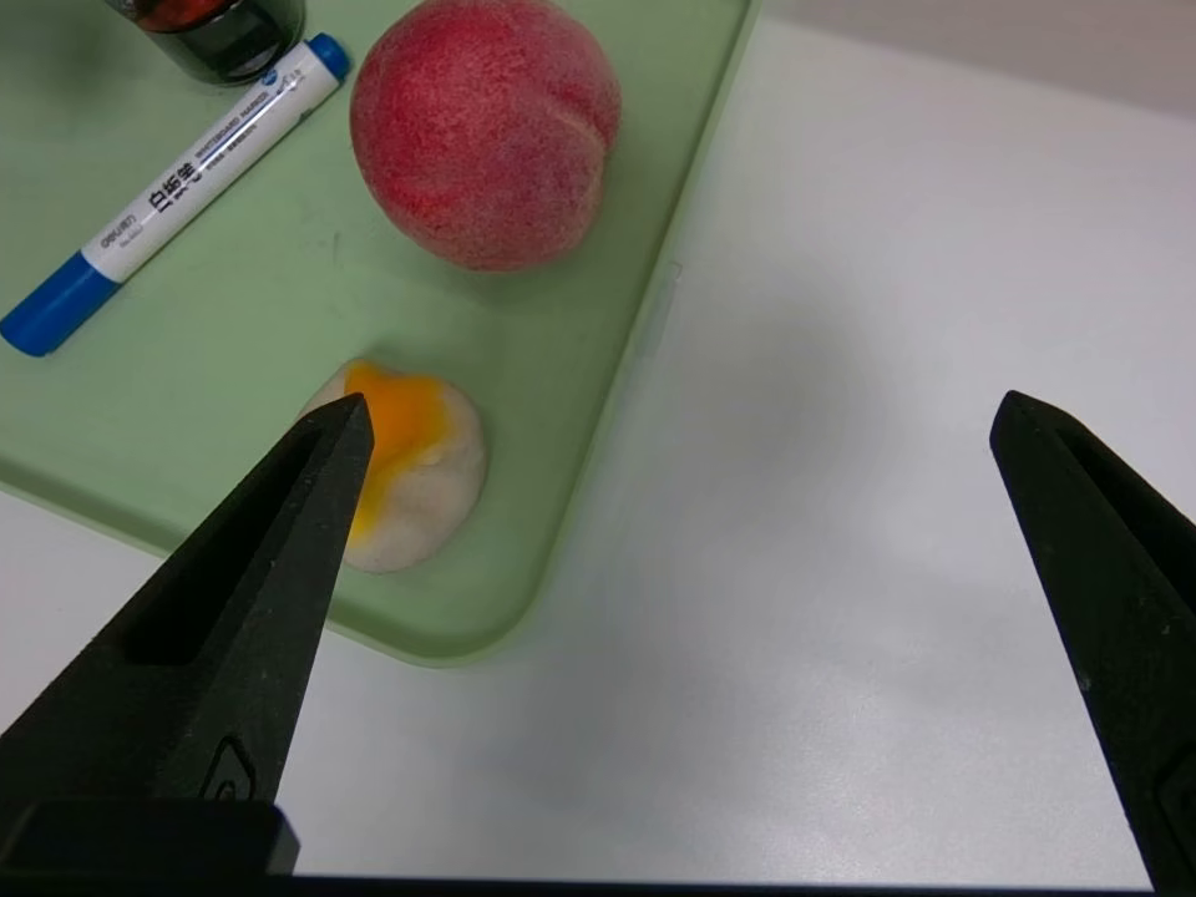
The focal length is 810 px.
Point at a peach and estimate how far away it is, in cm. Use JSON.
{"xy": [484, 113], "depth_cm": 18.8}
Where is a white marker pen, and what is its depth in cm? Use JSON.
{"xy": [307, 72], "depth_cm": 25.8}
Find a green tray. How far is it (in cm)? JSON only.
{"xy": [24, 116], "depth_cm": 28.8}
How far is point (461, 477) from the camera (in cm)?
23.2
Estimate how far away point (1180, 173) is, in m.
0.23
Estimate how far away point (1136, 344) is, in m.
0.23
